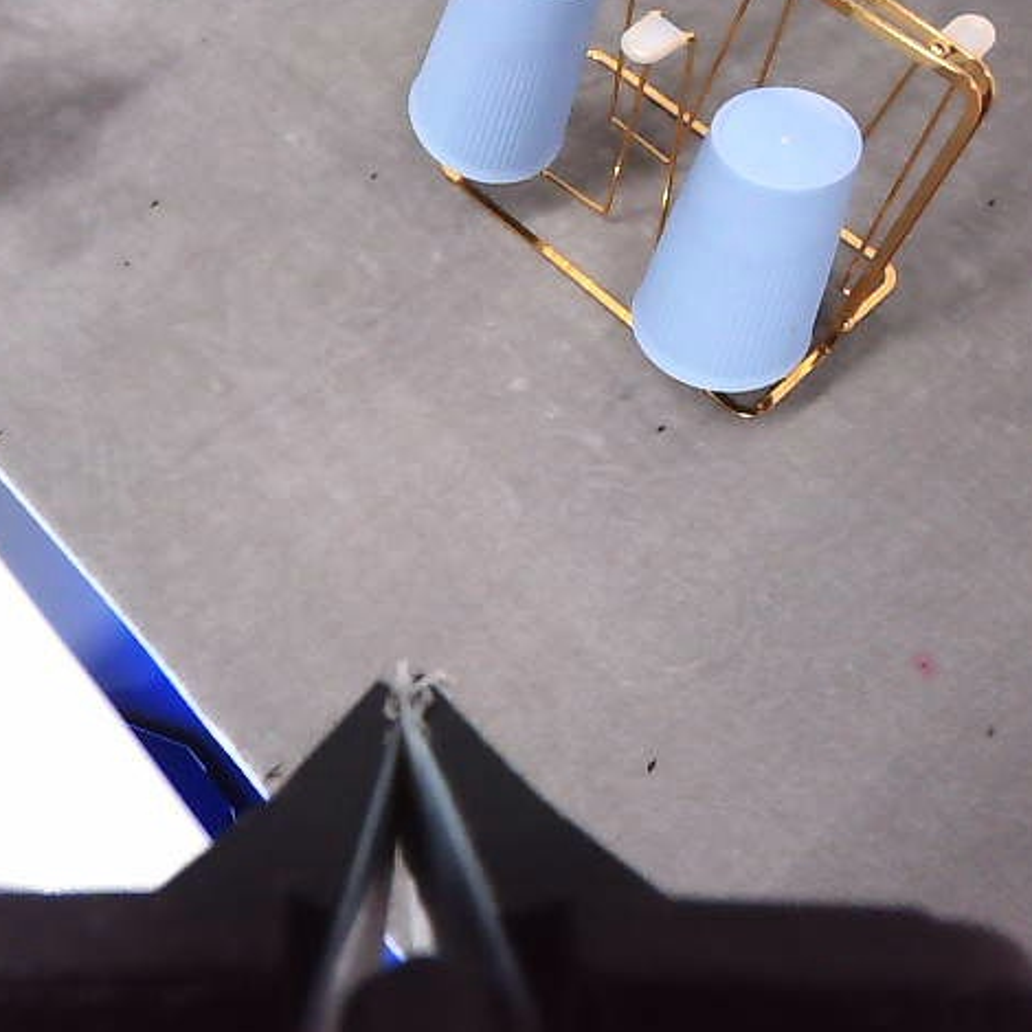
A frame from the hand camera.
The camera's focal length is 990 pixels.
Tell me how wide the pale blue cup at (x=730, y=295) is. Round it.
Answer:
Maybe 3 inches.
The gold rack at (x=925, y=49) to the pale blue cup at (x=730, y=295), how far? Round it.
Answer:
Around 4 inches.
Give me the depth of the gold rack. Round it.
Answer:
Roughly 15 inches from the viewpoint.
